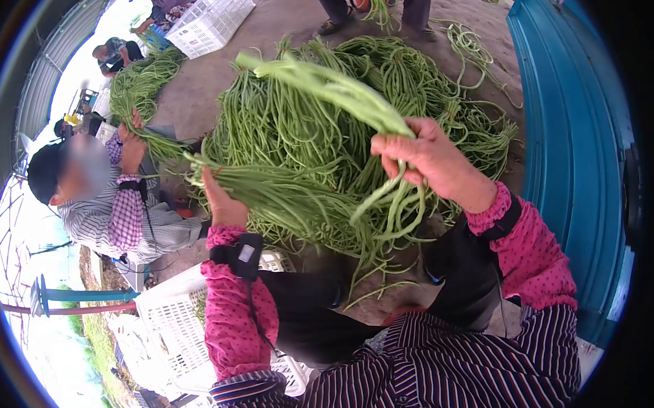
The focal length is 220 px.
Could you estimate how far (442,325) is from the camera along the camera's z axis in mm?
332

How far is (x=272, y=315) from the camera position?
29.1 centimetres

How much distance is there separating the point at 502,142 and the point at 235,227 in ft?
2.862

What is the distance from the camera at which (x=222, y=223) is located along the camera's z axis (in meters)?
0.310

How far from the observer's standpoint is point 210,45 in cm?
97.2

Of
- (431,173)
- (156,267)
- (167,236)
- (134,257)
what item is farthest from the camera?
(156,267)

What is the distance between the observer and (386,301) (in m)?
0.653

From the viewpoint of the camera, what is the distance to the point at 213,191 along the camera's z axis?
331 mm

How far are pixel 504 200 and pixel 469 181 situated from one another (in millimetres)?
54

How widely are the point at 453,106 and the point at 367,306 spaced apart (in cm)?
73.0

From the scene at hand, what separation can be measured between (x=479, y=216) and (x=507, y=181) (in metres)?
0.641

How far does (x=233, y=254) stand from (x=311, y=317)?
21.4cm

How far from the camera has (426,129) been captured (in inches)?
7.88

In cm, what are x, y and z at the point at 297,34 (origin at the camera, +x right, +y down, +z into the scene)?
(-14.1, -90.3, 87.6)

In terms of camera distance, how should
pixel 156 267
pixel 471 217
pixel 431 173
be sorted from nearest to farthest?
pixel 431 173
pixel 471 217
pixel 156 267

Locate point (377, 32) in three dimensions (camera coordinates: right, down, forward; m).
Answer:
(0.278, -0.874, 0.821)

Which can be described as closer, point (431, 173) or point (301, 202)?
point (431, 173)

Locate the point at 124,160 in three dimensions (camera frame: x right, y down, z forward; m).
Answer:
(-0.564, -0.119, 0.388)

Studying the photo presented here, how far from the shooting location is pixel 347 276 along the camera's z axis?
2.222ft

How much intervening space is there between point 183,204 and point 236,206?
2.565 ft

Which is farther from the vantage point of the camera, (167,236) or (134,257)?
(134,257)

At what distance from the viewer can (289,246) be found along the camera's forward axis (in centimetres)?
74.3

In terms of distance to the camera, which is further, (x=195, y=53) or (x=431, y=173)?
(x=195, y=53)
